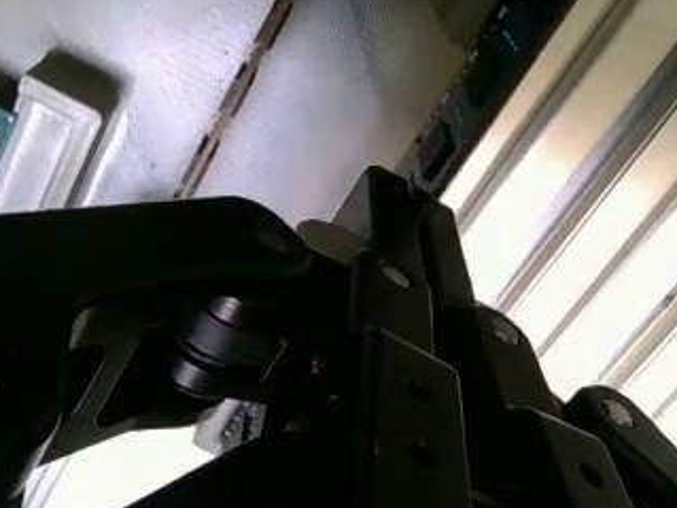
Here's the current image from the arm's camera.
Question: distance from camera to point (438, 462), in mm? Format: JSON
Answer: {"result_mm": 80}

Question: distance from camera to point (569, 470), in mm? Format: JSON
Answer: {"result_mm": 87}

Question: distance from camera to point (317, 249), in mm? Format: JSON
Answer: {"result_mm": 122}

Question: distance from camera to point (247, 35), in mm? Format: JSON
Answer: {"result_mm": 171}

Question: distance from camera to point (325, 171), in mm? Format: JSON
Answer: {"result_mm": 184}

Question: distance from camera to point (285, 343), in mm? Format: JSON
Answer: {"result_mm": 113}

